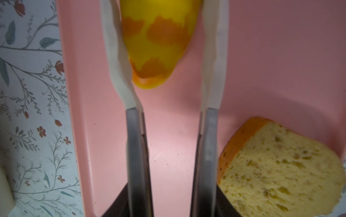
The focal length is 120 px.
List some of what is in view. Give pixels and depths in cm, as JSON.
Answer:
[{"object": "yellow pastry", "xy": [157, 47], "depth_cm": 8.1}]

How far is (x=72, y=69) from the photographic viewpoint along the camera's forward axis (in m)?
0.14

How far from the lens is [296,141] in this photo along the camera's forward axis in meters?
0.09

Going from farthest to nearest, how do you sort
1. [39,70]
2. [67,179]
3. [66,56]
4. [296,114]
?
[67,179], [39,70], [66,56], [296,114]

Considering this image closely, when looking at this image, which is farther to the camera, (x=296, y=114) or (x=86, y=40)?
(x=86, y=40)

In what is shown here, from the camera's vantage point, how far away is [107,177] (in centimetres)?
17.3

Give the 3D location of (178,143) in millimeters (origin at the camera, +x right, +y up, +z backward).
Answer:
(8, -40, -138)

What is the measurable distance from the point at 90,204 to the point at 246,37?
289 millimetres

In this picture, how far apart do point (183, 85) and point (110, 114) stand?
0.10 metres

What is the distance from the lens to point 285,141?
0.09m

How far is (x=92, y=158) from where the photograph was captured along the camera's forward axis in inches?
6.70

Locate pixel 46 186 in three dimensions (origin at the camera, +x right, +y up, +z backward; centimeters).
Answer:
(-22.1, -13.2, -21.2)

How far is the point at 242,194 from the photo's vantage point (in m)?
0.11

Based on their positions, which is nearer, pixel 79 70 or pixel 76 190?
pixel 79 70

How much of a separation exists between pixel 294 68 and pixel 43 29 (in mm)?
263

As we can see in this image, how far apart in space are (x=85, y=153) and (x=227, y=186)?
180 mm

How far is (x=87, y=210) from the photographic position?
0.610 feet

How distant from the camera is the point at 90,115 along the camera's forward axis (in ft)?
0.50
